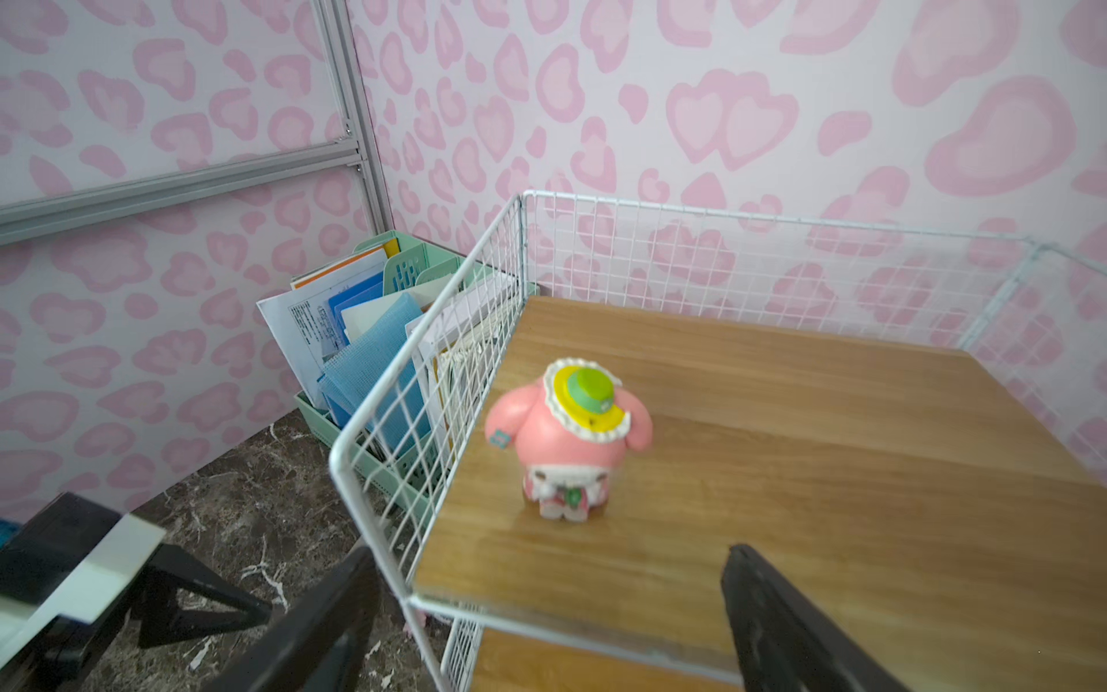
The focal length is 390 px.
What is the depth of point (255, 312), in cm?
67.2
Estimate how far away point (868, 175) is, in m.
0.33
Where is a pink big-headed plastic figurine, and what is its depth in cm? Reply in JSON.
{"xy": [571, 419], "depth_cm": 12.1}
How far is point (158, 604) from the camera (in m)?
0.25
